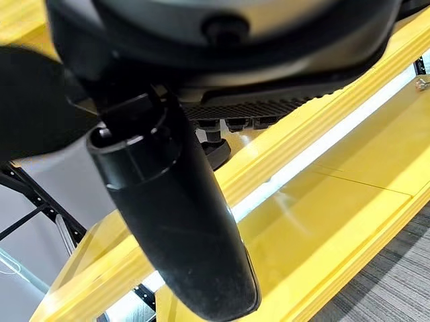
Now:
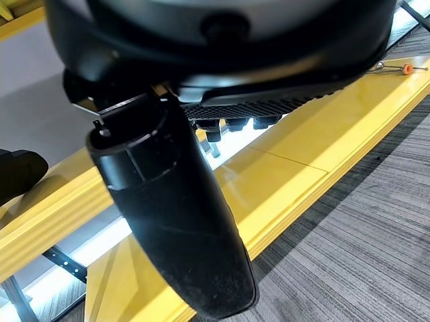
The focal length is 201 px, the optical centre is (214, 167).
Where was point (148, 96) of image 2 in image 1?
on the gripper
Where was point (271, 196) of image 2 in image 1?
[346, 225]
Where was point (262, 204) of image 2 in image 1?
[336, 233]
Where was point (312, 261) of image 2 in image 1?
[402, 299]
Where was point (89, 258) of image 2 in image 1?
[156, 284]
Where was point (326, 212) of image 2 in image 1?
[411, 241]
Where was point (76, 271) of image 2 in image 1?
[145, 296]
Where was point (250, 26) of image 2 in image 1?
on the gripper
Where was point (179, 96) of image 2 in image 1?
on the gripper
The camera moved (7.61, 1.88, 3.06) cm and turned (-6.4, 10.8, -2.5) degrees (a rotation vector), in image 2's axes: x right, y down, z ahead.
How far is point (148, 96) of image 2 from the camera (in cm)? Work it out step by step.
Match in image 1: it moves with the camera, so can't triangulate
Depth by eye: about 5.2 cm
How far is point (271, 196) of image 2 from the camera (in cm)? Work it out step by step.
Match in image 1: (346, 225)
Lens distortion: small
With the camera's turn undone = (346, 225) rotated by (6.4, -10.8, 2.5) degrees = (293, 201)
Shift in x = 293 - 271 = 22 px
Pixels from centre = 293 - 214 = 79 px
Depth = (focal length * move right - pixels from centre * move ahead) / shift = (201 * 7.61 - 79 * 3.06) / 22 = (1529.61 - 241.74) / 22 = 1287.87 / 22 = 58.5 cm
